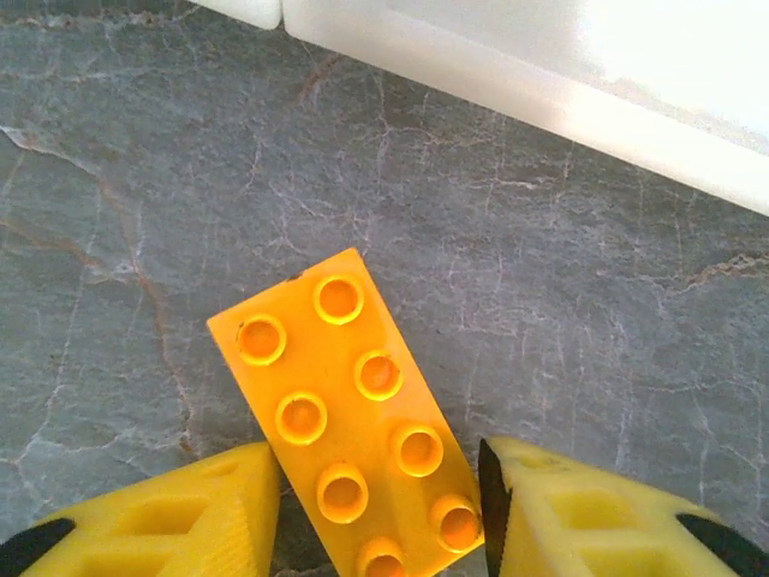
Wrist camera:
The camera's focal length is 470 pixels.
[INFO] distance from fingertips to the yellow-orange eight-stud brick at (x=343, y=398): 0.02m
